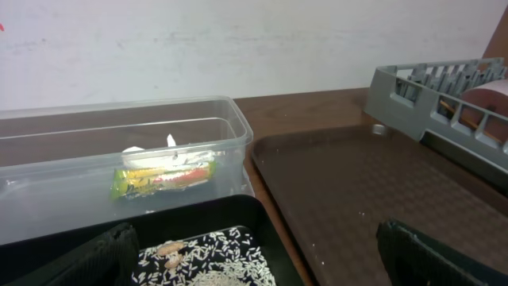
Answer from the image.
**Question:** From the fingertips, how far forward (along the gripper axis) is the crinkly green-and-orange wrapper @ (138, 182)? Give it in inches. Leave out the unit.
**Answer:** 5.6

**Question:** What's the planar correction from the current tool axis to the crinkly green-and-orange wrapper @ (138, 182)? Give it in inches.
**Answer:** left: 4.6, then down: 3.0

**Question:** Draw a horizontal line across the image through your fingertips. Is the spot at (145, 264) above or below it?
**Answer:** below

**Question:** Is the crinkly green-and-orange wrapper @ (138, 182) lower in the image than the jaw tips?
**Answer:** no

